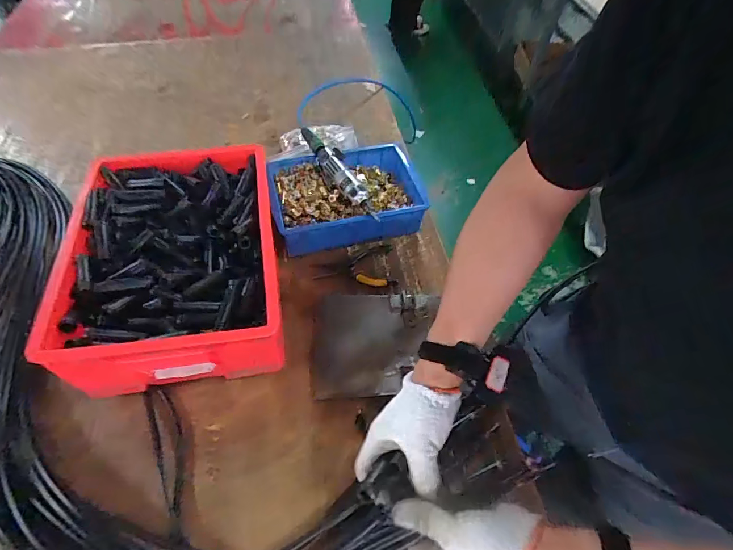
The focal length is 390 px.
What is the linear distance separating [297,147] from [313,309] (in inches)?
15.23

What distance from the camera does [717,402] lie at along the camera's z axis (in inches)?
16.33

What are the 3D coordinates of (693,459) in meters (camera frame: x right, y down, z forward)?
(0.341, 0.193, 0.419)

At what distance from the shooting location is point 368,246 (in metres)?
0.798

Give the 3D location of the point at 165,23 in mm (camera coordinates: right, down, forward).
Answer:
(-735, -918, 1381)

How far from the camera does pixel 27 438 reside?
1.744ft

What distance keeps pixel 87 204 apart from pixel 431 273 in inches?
23.56

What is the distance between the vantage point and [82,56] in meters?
1.102

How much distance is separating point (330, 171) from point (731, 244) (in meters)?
0.596

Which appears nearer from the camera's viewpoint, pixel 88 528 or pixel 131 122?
pixel 88 528

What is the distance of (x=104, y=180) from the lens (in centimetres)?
64.3

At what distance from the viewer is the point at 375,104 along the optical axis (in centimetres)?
113.9

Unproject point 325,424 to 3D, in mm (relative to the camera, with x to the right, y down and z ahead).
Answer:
(-62, 219, 573)

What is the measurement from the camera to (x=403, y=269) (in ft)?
2.481

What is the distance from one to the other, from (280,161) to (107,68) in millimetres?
735

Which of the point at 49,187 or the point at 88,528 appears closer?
the point at 88,528

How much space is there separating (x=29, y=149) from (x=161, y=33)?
2.579 feet

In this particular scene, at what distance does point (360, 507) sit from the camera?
48.7 centimetres

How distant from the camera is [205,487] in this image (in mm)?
525

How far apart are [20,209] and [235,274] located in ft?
1.577

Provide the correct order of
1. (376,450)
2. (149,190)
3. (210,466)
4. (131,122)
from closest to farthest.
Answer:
(376,450) → (210,466) → (149,190) → (131,122)

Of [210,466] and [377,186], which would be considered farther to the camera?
[377,186]

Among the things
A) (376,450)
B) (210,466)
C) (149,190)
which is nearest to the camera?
(376,450)
